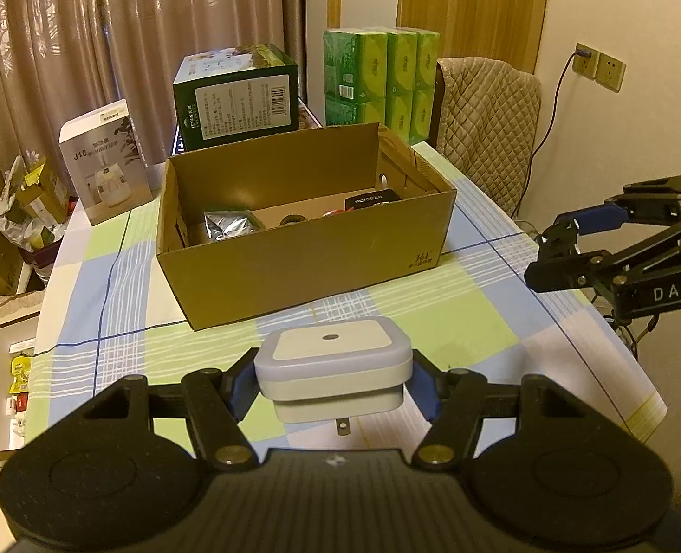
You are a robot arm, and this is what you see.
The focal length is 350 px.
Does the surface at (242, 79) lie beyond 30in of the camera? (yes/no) No.
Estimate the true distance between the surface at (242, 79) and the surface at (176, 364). Looks like 420mm.
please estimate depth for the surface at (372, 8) Estimated at 685mm.
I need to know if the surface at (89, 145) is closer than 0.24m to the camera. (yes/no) No.
